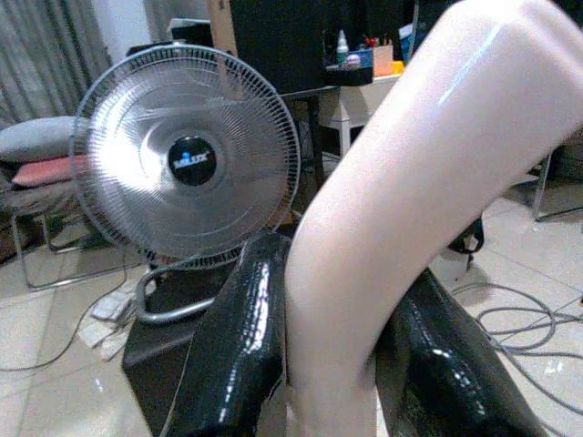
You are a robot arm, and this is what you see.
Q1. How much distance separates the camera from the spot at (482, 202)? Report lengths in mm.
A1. 62 millimetres

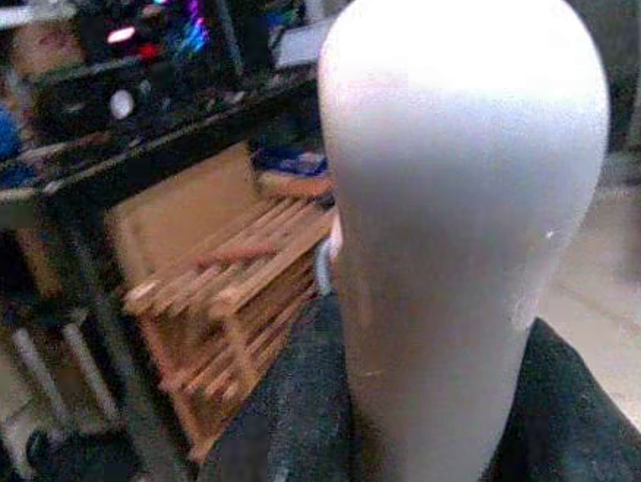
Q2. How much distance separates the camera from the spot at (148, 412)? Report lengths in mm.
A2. 1096 millimetres

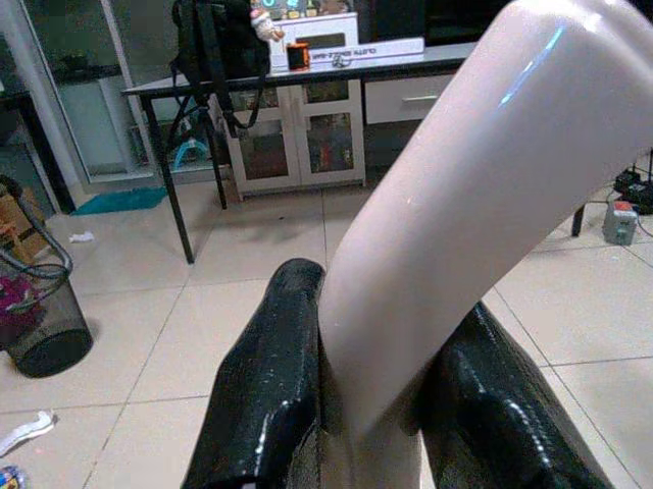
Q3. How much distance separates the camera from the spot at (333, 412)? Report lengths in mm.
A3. 68 millimetres

